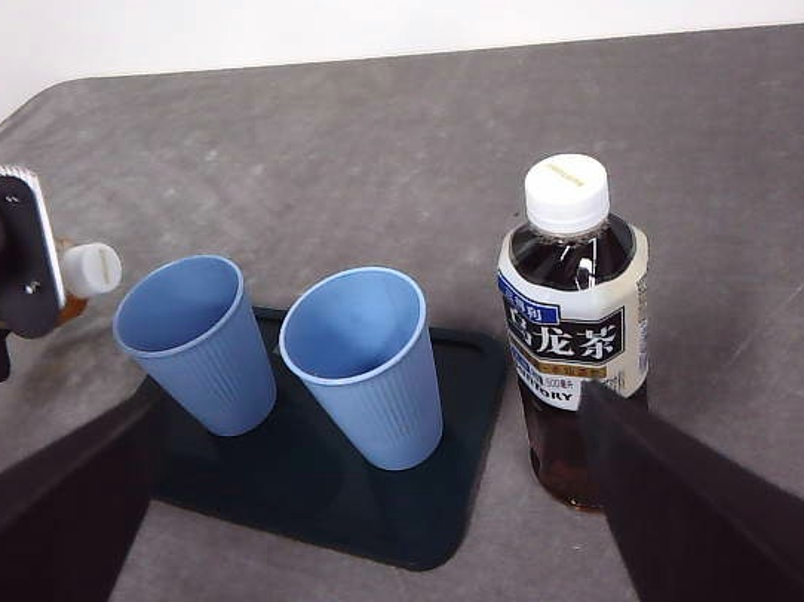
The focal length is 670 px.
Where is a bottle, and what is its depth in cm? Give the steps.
Location: (571, 267)
Edges: (508, 331), (646, 331)
Apparent size = 646 - 508 = 138 px
Actual size ≈ 5.6 cm
Distance = focal length × actual size / apparent size = 670 × 5.6 / 138 = 27.2 cm
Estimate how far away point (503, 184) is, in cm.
58.3
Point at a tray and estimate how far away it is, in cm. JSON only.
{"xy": [291, 479], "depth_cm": 41.8}
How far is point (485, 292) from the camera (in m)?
0.497
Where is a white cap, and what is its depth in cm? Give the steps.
Location: (567, 187)
Edges: (525, 194), (607, 194)
Apparent size = 607 - 525 = 82 px
Actual size ≈ 2.9 cm
Distance = focal length × actual size / apparent size = 670 × 2.9 / 82 = 23.7 cm
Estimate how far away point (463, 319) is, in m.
0.483
